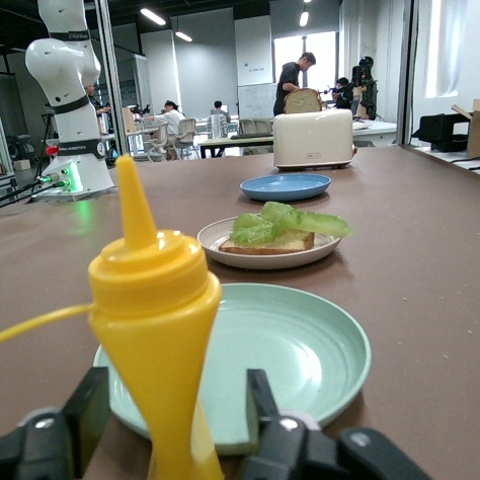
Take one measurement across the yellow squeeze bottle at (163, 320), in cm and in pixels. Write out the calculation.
Actual span ≈ 3.2 cm
Opposite edges: (89, 323), (214, 319)
Span in the image = √((214 − 89)² + (323 − 319)²) = 125 px
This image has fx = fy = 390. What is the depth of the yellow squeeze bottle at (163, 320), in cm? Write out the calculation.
Distance from the camera = focal length × actual span ÷ span in the image = 390 × 3.2 ÷ 125 = 10.0 cm
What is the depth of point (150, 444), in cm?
23.6
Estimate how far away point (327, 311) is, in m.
0.325
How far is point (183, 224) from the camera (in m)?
0.712
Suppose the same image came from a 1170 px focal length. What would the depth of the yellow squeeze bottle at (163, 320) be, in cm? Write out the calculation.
Distance from the camera = focal length × actual span ÷ span in the image = 1170 × 3.2 ÷ 125 = 30.0 cm
